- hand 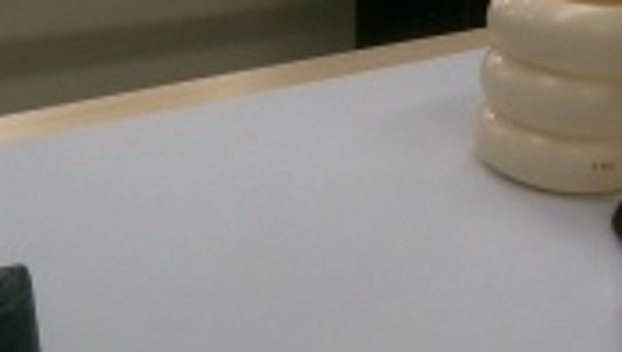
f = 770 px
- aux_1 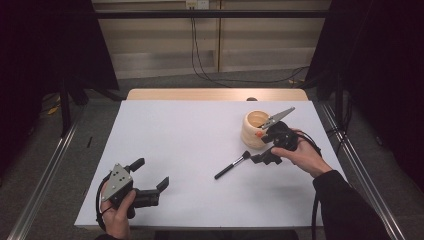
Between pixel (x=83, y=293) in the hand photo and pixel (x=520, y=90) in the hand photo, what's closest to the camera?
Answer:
Pixel (x=83, y=293) in the hand photo.
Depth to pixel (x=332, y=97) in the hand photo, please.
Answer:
0.539 m.
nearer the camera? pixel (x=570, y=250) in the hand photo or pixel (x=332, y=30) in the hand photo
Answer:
Pixel (x=570, y=250) in the hand photo.
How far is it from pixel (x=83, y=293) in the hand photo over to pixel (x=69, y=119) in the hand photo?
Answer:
0.253 m.
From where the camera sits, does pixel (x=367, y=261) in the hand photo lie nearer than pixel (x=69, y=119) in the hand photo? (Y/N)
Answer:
Y.
